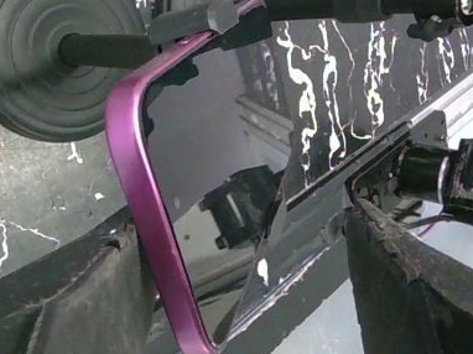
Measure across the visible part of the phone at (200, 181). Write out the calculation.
Actual size ≈ 7.8 cm
Opposite edges: (183, 39), (221, 343)
Size in the image = √((221 − 183)² + (343 − 39)²) = 306 px
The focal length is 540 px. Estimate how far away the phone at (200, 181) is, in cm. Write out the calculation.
Distance from the camera = focal length × actual size ÷ size in the image = 540 × 7.8 ÷ 306 = 13.8 cm
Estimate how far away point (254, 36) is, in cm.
20.0
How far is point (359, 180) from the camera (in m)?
0.562
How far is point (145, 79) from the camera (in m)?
0.114
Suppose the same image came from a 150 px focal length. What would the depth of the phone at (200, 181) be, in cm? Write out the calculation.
Distance from the camera = focal length × actual size ÷ size in the image = 150 × 7.8 ÷ 306 = 3.8 cm
